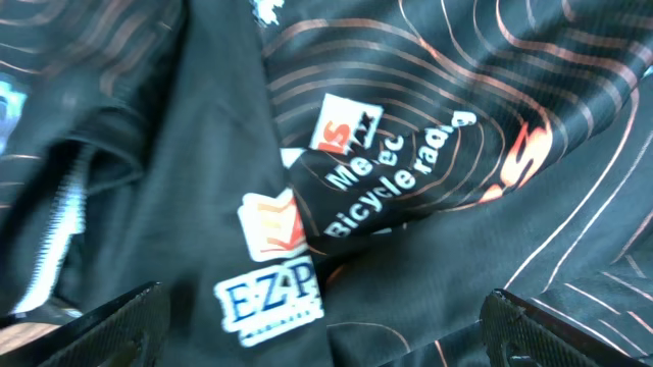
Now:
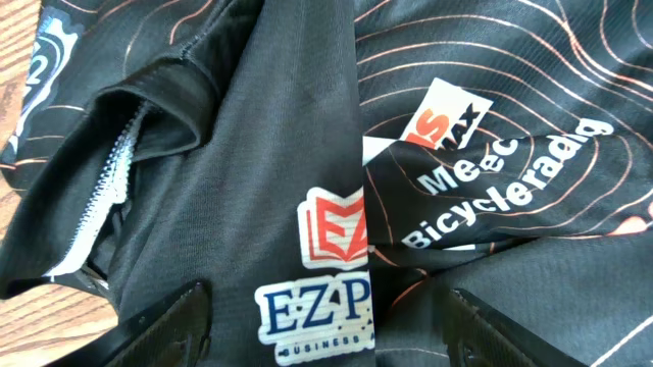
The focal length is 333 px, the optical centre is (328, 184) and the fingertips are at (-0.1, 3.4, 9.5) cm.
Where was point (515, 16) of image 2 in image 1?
[383, 41]
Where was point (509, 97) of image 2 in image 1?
[397, 102]
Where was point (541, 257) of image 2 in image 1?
[434, 229]
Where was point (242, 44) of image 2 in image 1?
[167, 86]
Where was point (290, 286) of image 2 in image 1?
[245, 278]
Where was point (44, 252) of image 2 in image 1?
[6, 287]
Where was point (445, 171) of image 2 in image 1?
[346, 169]
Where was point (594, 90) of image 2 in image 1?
[460, 89]
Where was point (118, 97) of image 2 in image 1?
[63, 144]
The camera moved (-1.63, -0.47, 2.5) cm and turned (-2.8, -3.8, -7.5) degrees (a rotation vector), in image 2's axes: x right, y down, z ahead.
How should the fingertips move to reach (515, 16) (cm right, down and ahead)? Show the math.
Match in image 1: (383, 41)
Lens distortion: small
With the camera's turn undone = (383, 41) rotated by (2.8, 3.8, 7.5) degrees = (428, 29)
Shift in x = 428 - 515 = -87 px
Pixels from centre = 428 - 328 = 100 px
Depth = (focal length * move right - pixels from centre * move ahead) / shift = (333 * (-1.63) - 100 * 2.5) / (-87) = (-542.79 - 250) / (-87) = -792.79 / (-87) = 9.1 cm
Right of the camera = (x - centre x) * depth / focal length = (515 - 328) * 9.1 / 333 = 5.1 cm
Down from the camera = (y - centre y) * depth / focal length = (16 - 184) * 9.1 / 333 = -4.6 cm
Offset = (right, down, depth) - fingertips = (5.1, -4.6, 9.1) - (-0.1, 3.4, 9.5) = (5.2, -8.0, -0.4) cm
Between the fingers? no
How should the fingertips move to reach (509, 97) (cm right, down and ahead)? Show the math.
Match in image 1: (397, 102)
Lens distortion: small
With the camera's turn undone = (397, 102) rotated by (2.8, 3.8, 7.5) degrees = (433, 95)
Shift in x = 433 - 509 = -76 px
Pixels from centre = 433 - 328 = 105 px
Depth = (focal length * move right - pixels from centre * move ahead) / shift = (333 * (-1.63) - 105 * 2.5) / (-76) = (-542.79 - 262.5) / (-76) = -805.29 / (-76) = 10.6 cm
Right of the camera = (x - centre x) * depth / focal length = (509 - 328) * 10.6 / 333 = 5.8 cm
Down from the camera = (y - centre y) * depth / focal length = (97 - 184) * 10.6 / 333 = -2.8 cm
Offset = (right, down, depth) - fingertips = (5.8, -2.8, 10.6) - (-0.1, 3.4, 9.5) = (5.9, -6.2, 1.1) cm
Between the fingers? no
